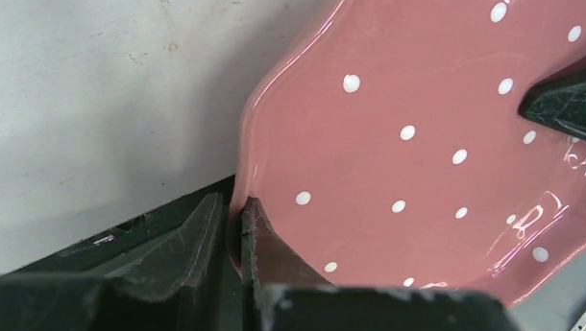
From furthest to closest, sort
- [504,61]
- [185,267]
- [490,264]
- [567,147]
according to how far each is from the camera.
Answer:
[490,264] → [567,147] → [504,61] → [185,267]

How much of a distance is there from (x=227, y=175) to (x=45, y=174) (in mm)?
69

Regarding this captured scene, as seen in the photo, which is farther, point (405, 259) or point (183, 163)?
point (405, 259)

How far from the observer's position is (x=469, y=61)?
15.6 cm

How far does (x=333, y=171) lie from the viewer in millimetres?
157

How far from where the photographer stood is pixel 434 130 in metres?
0.166

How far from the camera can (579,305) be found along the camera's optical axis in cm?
69.1

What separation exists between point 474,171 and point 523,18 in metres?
0.063

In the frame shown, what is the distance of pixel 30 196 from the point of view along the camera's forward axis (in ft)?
0.414

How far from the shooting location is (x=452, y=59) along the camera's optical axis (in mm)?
154

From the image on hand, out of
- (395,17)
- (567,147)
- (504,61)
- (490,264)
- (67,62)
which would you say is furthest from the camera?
(490,264)

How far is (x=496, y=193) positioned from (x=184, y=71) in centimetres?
14.8

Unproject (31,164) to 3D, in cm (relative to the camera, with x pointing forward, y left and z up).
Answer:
(12.3, 8.2, 0.0)

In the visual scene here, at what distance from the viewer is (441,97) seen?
15.9 centimetres

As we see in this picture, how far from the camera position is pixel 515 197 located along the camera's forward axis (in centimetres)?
20.5

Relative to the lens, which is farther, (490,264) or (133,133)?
(490,264)

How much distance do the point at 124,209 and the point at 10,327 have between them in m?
0.127

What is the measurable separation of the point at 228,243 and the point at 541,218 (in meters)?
0.167

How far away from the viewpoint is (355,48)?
13.8 cm

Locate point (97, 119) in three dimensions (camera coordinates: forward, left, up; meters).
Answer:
(0.129, 0.064, 0.015)

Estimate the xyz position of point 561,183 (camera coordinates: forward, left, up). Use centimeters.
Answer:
(21.0, -12.6, -0.8)

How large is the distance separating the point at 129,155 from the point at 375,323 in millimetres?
127
